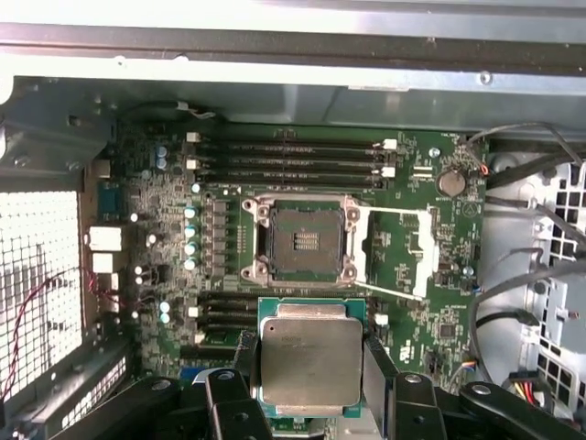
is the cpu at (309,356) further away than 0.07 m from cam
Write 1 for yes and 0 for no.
1
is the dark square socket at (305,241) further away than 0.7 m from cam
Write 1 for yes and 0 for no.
0
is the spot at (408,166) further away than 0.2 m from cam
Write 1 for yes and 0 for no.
1
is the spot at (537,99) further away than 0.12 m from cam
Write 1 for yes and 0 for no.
1
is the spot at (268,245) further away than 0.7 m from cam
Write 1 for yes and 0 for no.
0
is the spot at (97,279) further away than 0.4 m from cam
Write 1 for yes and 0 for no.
0
